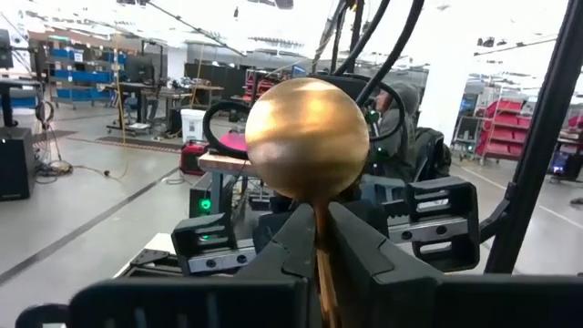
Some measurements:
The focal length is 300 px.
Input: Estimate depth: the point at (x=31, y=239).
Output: 2.190 m from the camera.
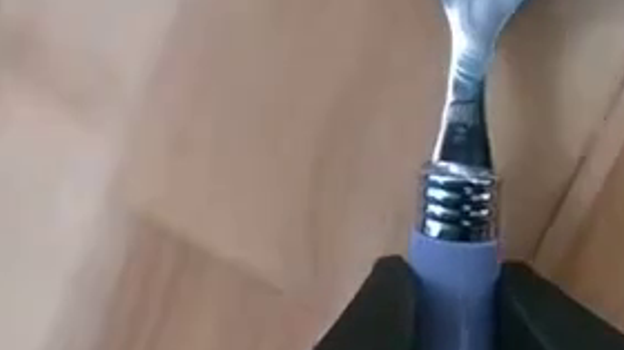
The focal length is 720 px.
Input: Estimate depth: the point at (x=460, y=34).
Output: 0.091 m from the camera.
